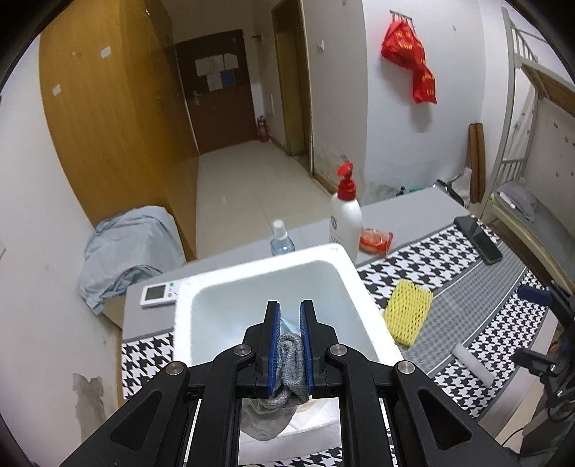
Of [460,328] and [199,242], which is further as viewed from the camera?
[199,242]

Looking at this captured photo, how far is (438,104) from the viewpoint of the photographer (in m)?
1.117

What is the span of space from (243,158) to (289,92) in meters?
1.140

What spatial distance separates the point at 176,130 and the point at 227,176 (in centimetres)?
87.4

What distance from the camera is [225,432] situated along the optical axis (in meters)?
0.042

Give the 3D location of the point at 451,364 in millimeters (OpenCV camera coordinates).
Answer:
(254, 178, 241)

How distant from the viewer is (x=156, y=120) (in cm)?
112.6

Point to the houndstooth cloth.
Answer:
(464, 280)

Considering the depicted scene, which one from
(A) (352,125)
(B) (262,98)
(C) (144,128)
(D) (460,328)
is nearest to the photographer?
(D) (460,328)

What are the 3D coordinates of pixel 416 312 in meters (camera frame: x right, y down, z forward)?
(0.205, 0.101, 0.304)

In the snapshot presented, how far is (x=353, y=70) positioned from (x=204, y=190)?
1.946 meters

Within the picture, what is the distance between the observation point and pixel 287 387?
0.085 meters

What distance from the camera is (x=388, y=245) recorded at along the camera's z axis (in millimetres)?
405

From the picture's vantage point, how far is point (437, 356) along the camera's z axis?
0.844 feet

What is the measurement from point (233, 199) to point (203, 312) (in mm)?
2016

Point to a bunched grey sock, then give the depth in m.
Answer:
(289, 356), 0.093 m

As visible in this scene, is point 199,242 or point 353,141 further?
point 199,242

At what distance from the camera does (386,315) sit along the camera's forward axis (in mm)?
309

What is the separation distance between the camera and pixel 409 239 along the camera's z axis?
1.436ft
